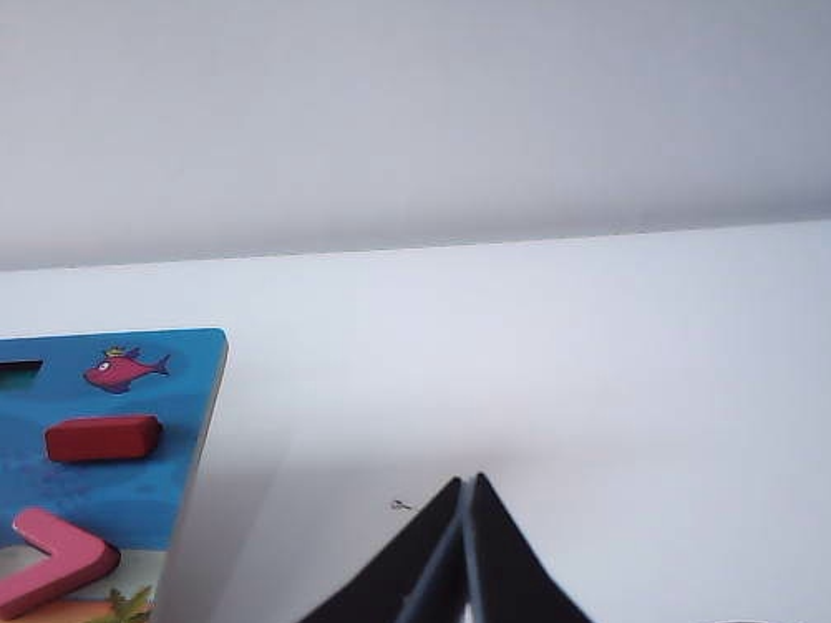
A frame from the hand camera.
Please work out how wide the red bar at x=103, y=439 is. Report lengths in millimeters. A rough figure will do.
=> 15 millimetres
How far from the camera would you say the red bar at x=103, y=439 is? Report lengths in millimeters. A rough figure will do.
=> 250 millimetres
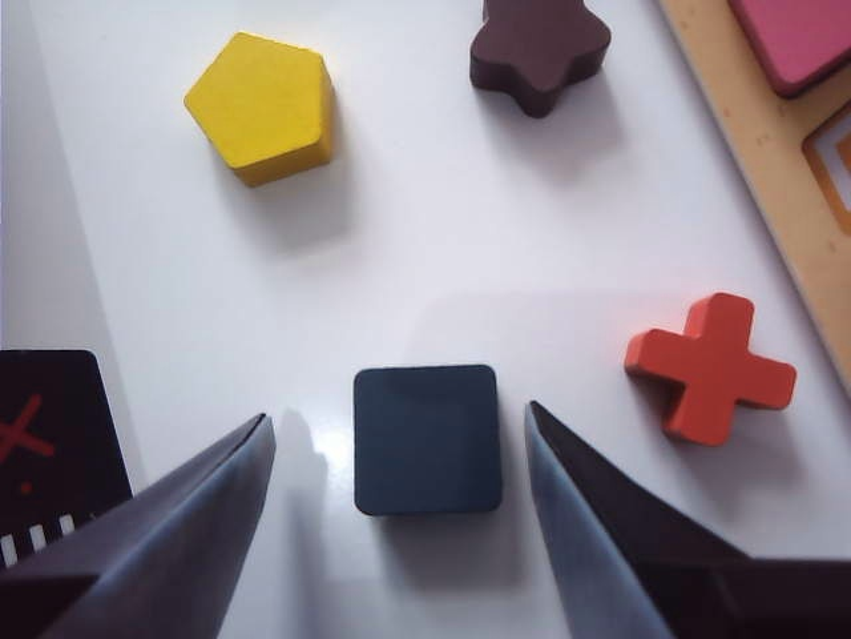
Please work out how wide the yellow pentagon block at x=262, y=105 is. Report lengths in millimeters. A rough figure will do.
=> 34 millimetres
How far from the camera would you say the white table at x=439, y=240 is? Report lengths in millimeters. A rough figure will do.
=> 155 millimetres
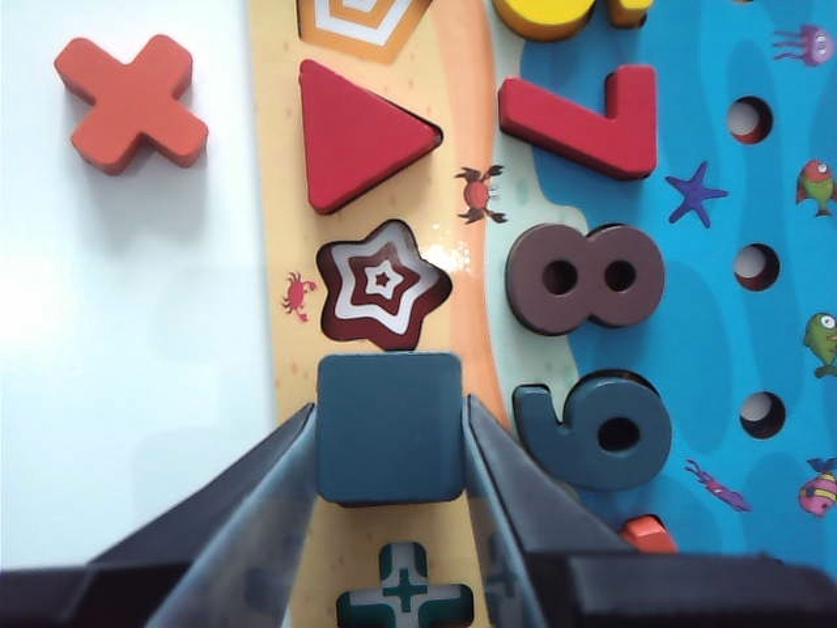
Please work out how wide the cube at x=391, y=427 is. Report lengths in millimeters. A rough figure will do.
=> 28 millimetres
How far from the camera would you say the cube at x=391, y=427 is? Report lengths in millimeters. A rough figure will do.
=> 114 millimetres
